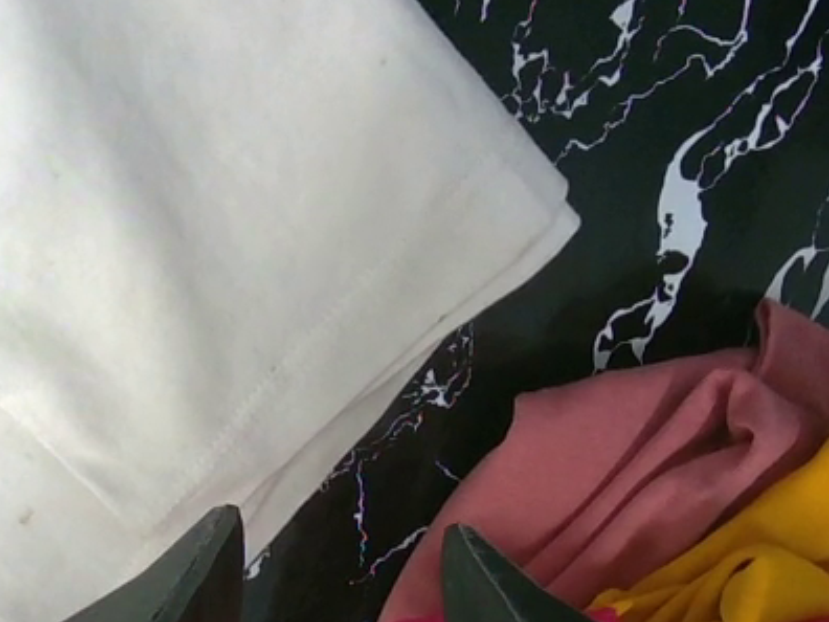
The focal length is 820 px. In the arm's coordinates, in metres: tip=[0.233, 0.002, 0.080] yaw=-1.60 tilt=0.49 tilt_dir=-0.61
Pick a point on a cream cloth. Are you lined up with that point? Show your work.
Cream cloth: pixel (76, 225)
Spot straight below the gripper: (270, 406)
Error right in the picture ≈ -0.039 m
Error up in the picture ≈ 0.047 m
Picture right, in the arm's axes = (cos(yaw), sin(yaw)) = (cos(-1.60), sin(-1.60)) = (-0.029, -1.000)
Picture up, in the arm's axes = (-sin(yaw), cos(yaw)) = (1.000, -0.029)
Move = error right × picture right + error up × picture up = -0.039 × (-0.029, -1.000) + 0.047 × (1.000, -0.029) = (0.048, 0.038) m
Target = tip + move = (0.233, 0.002) + (0.048, 0.038) = (0.281, 0.040) m
Distance to move = √(0.048² + 0.038²) = 0.061 m
Lined up (within 0.02 m)? 0.061 ≥ 0.02, so no
